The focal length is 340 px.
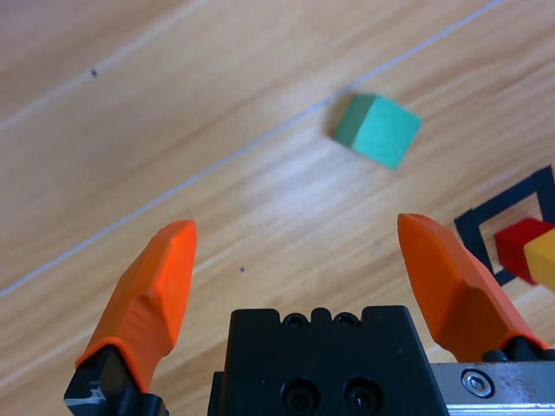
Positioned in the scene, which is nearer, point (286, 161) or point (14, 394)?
point (286, 161)

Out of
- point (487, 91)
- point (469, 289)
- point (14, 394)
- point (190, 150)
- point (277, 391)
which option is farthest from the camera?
point (14, 394)

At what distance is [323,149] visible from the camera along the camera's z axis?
0.274m

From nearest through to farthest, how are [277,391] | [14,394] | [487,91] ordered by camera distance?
1. [277,391]
2. [487,91]
3. [14,394]

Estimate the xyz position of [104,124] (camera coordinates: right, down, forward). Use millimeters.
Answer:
(-123, -62, 243)

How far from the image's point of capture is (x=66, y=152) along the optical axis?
0.803 ft

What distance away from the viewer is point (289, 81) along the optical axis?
25.3 cm

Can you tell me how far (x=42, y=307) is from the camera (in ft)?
0.919

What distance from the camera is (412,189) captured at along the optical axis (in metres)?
0.298

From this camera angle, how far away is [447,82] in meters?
0.271

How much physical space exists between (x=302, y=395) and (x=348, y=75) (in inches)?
9.51

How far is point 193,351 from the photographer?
0.318m

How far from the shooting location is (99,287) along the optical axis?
0.927 ft

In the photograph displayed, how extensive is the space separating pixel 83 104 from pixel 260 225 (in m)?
0.158

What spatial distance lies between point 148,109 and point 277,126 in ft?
0.309

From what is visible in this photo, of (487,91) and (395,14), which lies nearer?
(395,14)

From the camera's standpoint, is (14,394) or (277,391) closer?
(277,391)

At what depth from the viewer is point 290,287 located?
311mm

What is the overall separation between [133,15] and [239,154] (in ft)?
0.382

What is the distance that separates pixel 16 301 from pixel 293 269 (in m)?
0.231

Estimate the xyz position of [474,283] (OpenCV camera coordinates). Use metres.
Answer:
(0.054, 0.020, 0.092)

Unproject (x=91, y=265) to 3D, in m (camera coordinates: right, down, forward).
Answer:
(-0.150, 0.045, 0.275)

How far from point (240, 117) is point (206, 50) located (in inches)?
2.00
